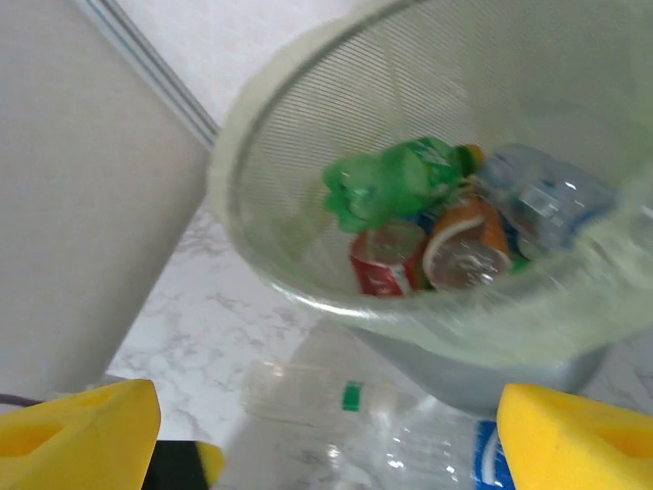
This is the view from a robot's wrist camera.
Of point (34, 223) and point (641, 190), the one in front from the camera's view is point (641, 190).
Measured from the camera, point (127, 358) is 64.5 centimetres away.
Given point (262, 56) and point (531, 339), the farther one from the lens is point (262, 56).
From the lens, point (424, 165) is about 32.6 centimetres away.
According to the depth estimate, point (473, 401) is 32.9 centimetres from the camera.
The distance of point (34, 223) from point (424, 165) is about 60.1 centimetres.
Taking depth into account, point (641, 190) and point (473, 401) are 24.3 centimetres apart.
